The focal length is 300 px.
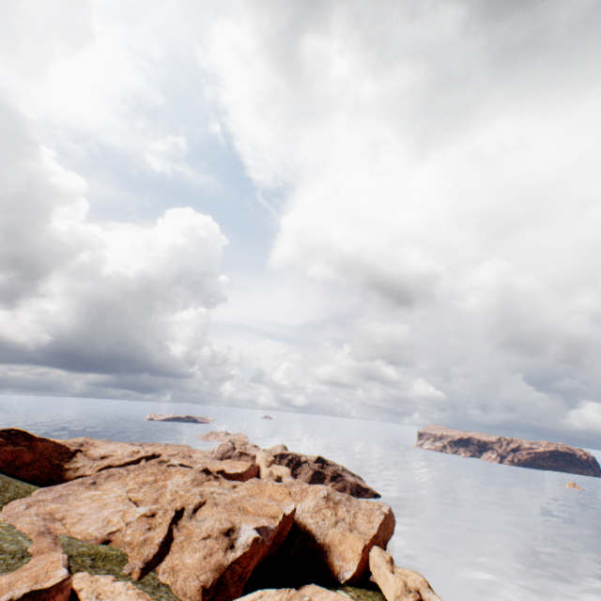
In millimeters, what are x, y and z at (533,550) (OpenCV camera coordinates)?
(51981, 55746, 66938)

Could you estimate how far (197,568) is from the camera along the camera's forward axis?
31.2m

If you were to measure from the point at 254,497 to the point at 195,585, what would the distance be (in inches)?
832

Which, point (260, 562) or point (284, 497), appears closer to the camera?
point (260, 562)

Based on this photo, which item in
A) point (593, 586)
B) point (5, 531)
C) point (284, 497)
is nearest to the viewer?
point (5, 531)

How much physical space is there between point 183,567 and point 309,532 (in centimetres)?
3109

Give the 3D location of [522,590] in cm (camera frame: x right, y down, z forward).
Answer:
(3788, 4941, 5125)

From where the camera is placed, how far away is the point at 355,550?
49.5 m

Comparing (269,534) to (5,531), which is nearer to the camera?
(5,531)

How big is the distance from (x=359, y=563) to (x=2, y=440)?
63.0m

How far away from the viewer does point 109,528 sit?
35594mm

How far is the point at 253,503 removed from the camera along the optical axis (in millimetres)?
48344

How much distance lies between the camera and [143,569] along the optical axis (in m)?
30.4

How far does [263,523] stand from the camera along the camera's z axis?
39.9 metres

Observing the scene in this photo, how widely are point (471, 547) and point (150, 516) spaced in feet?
224

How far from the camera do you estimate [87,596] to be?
2333 centimetres

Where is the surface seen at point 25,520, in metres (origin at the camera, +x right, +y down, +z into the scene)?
(-30.14, 24.16, 32.97)

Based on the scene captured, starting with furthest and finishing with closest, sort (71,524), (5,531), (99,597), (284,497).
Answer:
1. (284,497)
2. (71,524)
3. (5,531)
4. (99,597)

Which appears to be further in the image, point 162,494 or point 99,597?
point 162,494

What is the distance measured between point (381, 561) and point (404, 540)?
80.9 ft

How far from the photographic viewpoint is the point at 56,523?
35.0 metres

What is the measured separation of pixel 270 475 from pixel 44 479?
48221 millimetres

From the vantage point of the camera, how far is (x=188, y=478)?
58.6 meters
